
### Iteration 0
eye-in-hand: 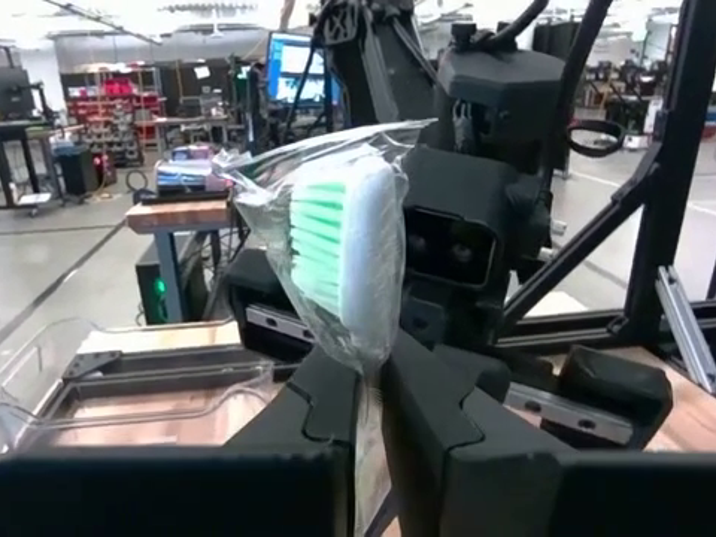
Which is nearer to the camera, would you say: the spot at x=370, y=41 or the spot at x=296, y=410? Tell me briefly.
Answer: Pretty sure it's the spot at x=296, y=410.

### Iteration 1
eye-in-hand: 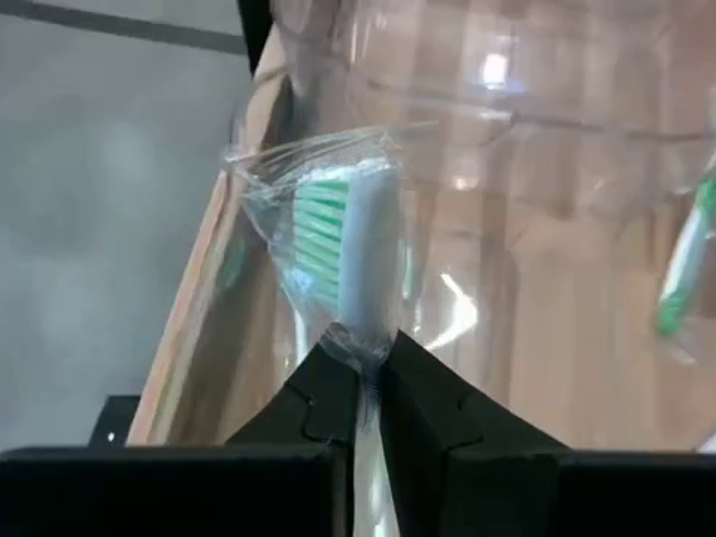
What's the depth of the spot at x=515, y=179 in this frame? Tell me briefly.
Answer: About 12.5 inches.
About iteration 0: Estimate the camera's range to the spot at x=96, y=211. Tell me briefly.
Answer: I'd say 193.5 inches.
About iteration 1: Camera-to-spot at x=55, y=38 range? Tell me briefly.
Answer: It's 56.3 inches away.
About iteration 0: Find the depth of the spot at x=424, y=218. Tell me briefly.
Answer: Approximately 7.6 inches.
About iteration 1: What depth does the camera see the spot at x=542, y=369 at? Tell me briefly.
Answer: Somewhere near 10.8 inches.
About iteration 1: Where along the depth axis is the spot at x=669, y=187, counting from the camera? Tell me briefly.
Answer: Close to 12.6 inches.
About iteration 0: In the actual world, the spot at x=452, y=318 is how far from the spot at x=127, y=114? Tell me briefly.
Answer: About 228.1 inches.
